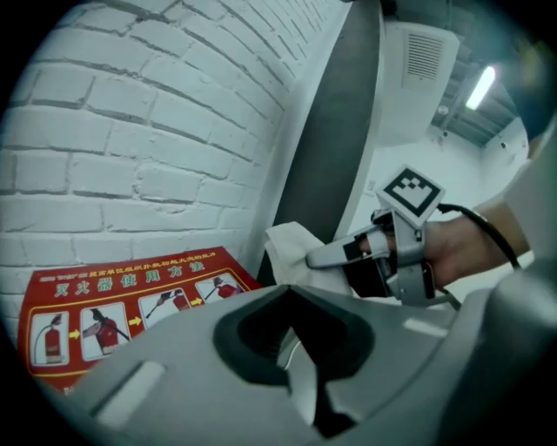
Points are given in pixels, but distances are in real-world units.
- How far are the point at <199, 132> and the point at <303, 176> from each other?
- Looks like 28.4cm.
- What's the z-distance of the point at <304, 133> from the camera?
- Approximately 36.7cm.
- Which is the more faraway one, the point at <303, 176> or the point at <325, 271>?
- That's the point at <303, 176>.
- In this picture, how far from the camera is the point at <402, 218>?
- Its depth is about 10.4cm.
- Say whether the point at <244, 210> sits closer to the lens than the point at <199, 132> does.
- nope
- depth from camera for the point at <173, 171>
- Estimated at 18.9cm.
